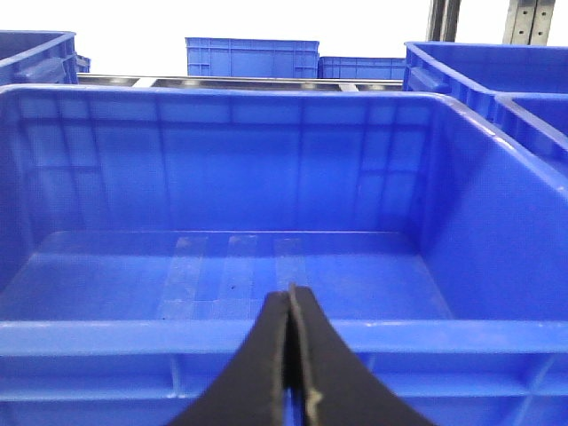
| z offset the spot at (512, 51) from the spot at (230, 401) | 62.2 cm |
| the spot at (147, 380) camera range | 17.0 cm |
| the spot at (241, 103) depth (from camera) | 40.2 cm |
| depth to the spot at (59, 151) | 42.0 cm |
